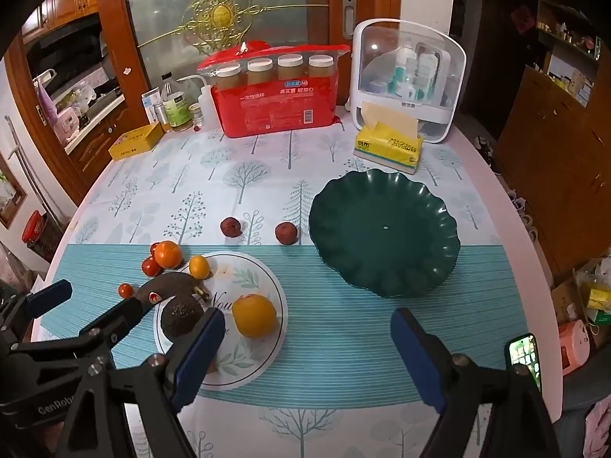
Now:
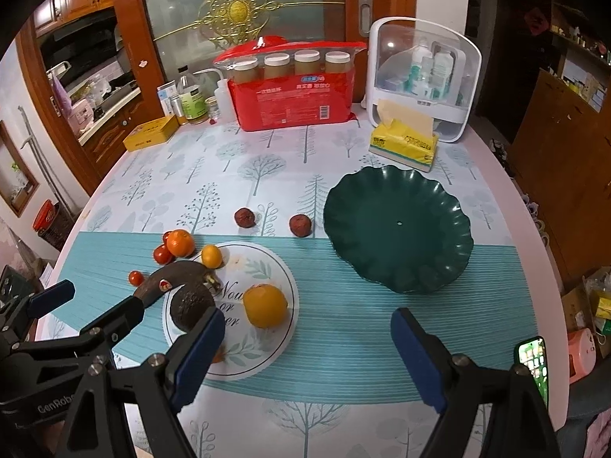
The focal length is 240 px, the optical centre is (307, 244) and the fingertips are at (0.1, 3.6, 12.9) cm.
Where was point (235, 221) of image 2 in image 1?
[222, 231]
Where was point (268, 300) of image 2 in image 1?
[257, 309]
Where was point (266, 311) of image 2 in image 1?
[255, 320]
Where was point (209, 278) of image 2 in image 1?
[197, 290]
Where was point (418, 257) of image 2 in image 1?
[405, 261]
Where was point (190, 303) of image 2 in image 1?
[180, 316]
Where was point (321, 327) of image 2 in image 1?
[311, 334]
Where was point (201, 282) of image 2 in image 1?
[190, 294]
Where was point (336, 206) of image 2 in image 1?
[321, 212]
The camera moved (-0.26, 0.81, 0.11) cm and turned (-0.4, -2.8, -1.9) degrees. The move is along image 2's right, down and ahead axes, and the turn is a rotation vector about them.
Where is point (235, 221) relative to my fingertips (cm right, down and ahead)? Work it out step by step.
Match in image 1: (222, 231)
Lens distortion: small
With the camera's turn undone = (222, 231) rotated by (0.4, 2.8, 1.9) degrees = (235, 227)
Parallax in y = 227 - 221 = 6 px, too small to triangulate
Depth ≈ 36.3 cm
Right of the camera ≈ -11.2 cm
Down from the camera ≈ -3.5 cm
Offset = (right, down, depth) - fingertips = (-11.2, -3.5, 36.3) - (0.1, 3.6, 12.9) = (-11.3, -7.1, 23.4) cm
Between the fingers? no
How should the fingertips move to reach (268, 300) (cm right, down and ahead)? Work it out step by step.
Match in image 1: (257, 309)
Lens distortion: small
With the camera's turn undone = (257, 309) rotated by (0.4, 2.8, 1.9) degrees = (267, 305)
Parallax in y = 305 - 300 = 5 px, too small to triangulate
Depth ≈ 25.7 cm
Right of the camera ≈ -4.3 cm
Down from the camera ≈ 6.2 cm
Offset = (right, down, depth) - fingertips = (-4.3, 6.2, 25.7) - (0.1, 3.6, 12.9) = (-4.4, 2.6, 12.8) cm
Between the fingers? no
